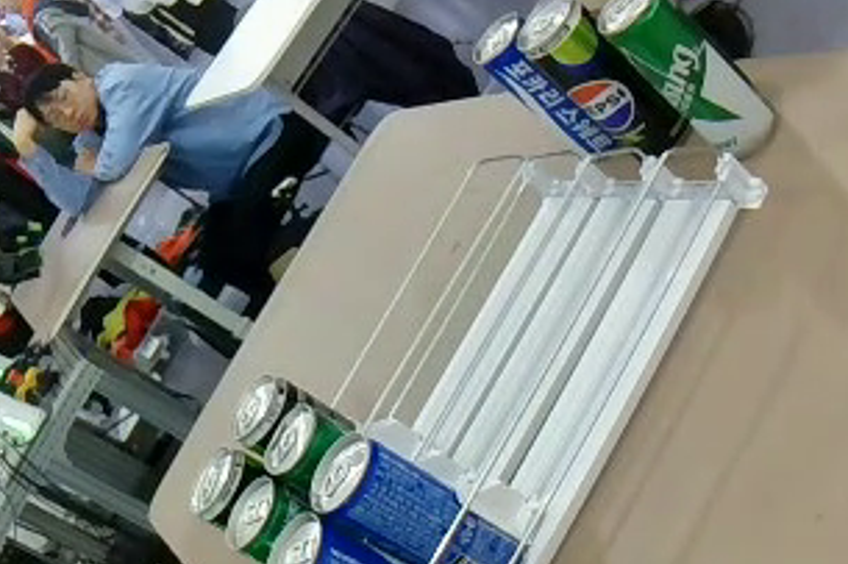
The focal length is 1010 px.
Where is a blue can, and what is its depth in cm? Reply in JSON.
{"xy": [368, 487], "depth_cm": 55.9}
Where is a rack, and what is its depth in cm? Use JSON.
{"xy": [521, 376], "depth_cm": 72.2}
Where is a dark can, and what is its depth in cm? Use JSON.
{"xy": [557, 40], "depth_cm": 65.4}
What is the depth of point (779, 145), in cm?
61.5
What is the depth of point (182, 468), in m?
1.213
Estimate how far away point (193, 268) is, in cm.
317.2
